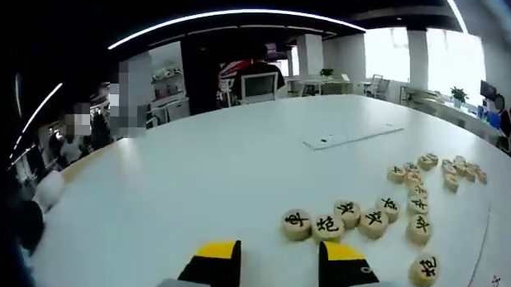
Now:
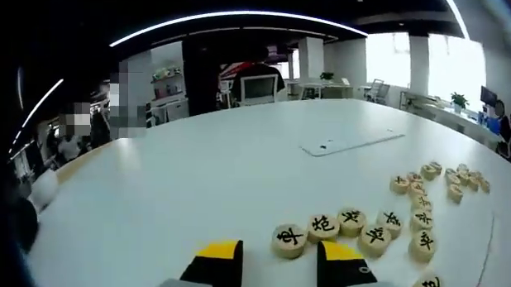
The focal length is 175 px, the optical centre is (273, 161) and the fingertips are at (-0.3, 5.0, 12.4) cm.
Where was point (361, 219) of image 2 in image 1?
[357, 210]
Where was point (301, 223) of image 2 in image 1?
[307, 209]
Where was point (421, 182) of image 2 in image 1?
[417, 172]
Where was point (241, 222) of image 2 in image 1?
[241, 220]
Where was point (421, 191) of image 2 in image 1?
[417, 180]
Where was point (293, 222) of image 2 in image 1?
[298, 210]
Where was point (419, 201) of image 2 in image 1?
[415, 189]
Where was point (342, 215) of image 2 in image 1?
[338, 208]
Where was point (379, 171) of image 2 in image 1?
[377, 163]
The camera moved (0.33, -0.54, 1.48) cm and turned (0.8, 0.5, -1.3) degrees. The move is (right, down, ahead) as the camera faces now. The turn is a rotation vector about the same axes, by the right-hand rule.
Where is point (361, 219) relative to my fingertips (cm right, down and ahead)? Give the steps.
Same point in image 1: (357, 210)
Lens distortion: too large to triangulate
Depth by eye ≈ 13.1 cm
Right of the camera ≈ 7.6 cm
Down from the camera ≈ 5.0 cm
From the fingertips = (right, down, depth) − fingertips = (7.6, 5.0, 13.1) − (-0.3, 5.0, 12.4) = (7.9, 0.0, 0.7) cm
Between the fingers? no
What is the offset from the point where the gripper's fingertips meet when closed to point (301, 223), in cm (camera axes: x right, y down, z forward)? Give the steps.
Same point in image 1: (307, 209)
Lens distortion: too large to triangulate
Depth by eye ≈ 14.9 cm
Right of the camera ≈ 2.5 cm
Down from the camera ≈ 5.6 cm
From the fingertips = (right, down, depth) − fingertips = (2.5, 5.6, 14.9) − (-0.3, 5.0, 12.4) = (2.8, 0.6, 2.5) cm
Between the fingers? no
